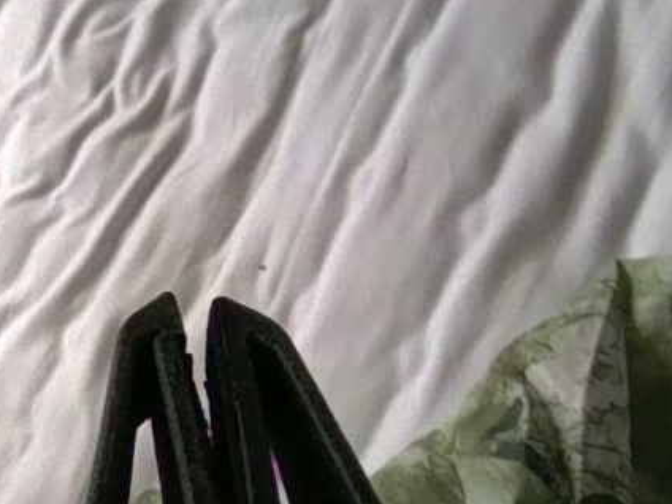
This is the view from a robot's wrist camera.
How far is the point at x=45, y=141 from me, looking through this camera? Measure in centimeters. The point at x=45, y=141 lies at roughly 62.7 cm from the camera.
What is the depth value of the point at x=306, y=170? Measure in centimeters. From the viewpoint of this photo, the point at x=306, y=170 is 53.1 cm away.
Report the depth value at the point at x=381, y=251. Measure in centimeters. In camera coordinates, the point at x=381, y=251 has a depth of 49.2 cm.
